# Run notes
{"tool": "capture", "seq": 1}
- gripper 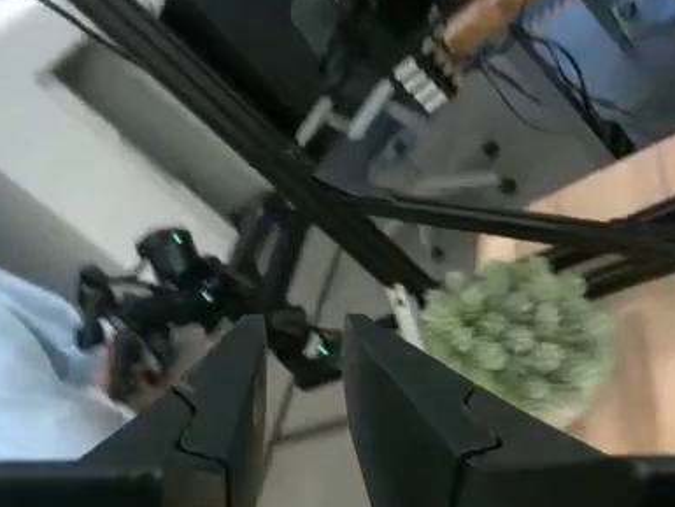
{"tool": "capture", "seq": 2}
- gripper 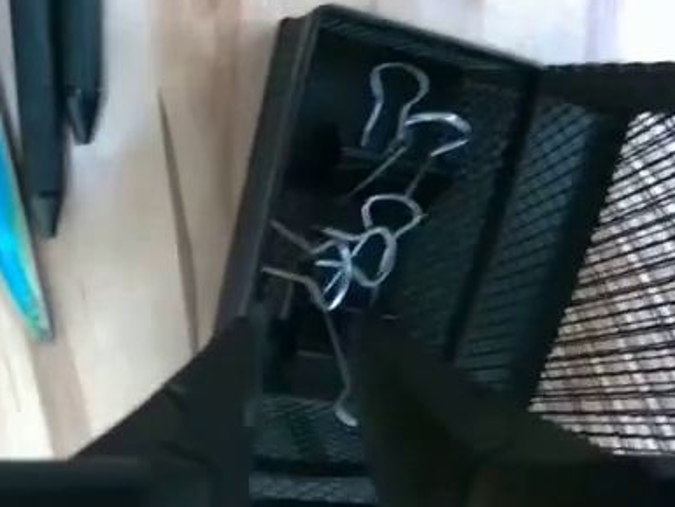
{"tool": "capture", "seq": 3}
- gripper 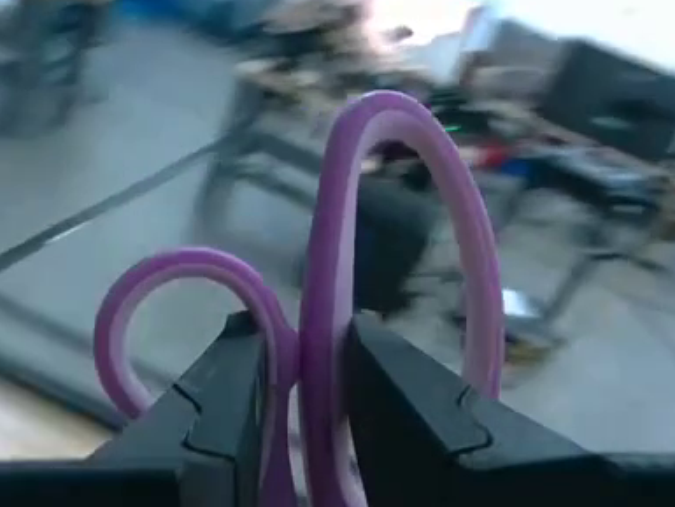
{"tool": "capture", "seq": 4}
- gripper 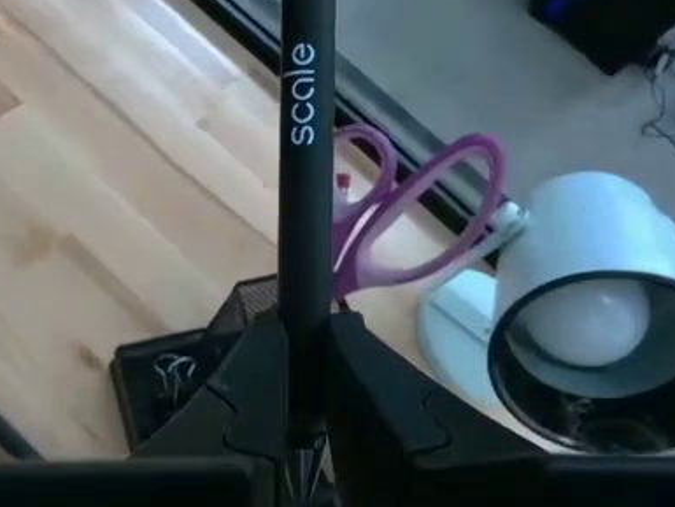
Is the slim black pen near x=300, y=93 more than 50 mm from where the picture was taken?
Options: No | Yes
Yes
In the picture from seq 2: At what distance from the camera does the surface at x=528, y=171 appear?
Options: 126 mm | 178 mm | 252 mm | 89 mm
178 mm
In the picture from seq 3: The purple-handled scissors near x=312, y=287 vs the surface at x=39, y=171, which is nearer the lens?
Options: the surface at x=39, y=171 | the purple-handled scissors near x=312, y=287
the purple-handled scissors near x=312, y=287
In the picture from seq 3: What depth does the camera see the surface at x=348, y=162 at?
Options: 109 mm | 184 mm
109 mm
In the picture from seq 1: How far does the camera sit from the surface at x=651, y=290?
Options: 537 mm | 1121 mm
537 mm
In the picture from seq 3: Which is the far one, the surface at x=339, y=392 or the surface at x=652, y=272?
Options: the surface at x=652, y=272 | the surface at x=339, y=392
the surface at x=652, y=272
